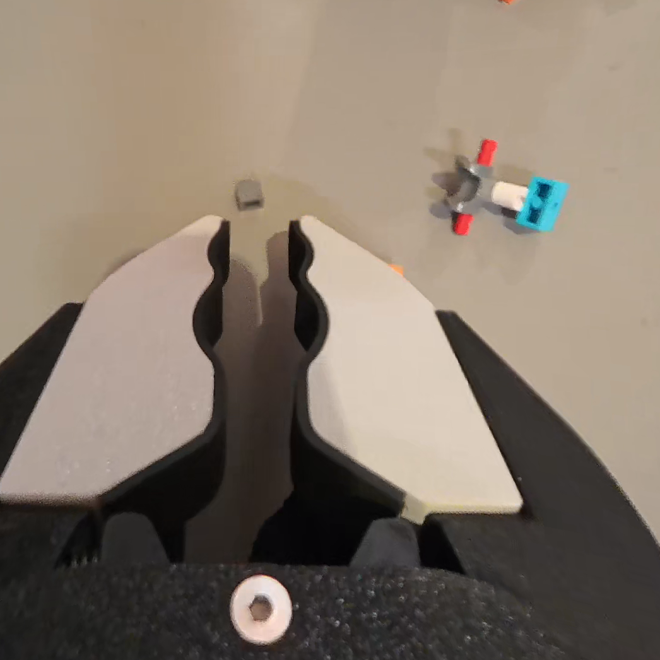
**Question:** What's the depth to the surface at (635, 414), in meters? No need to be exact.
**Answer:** 0.18

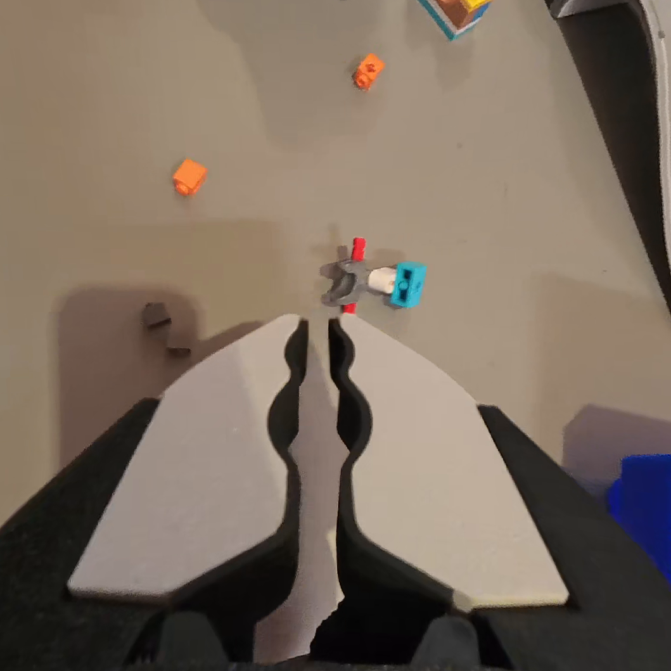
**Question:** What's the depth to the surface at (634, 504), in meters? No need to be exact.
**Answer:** 0.18

